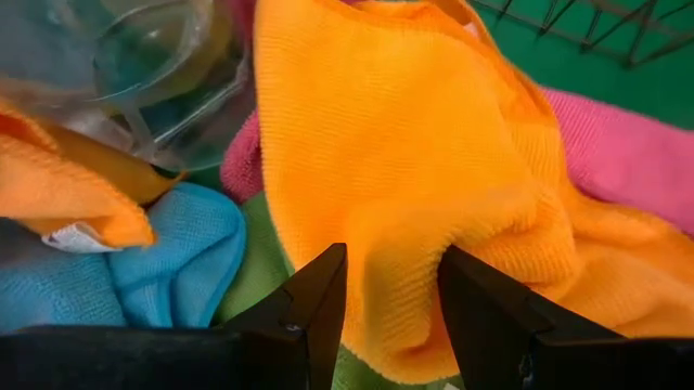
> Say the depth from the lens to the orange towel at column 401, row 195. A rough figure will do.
120 mm.
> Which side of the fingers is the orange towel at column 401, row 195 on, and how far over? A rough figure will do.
7 mm to the right.
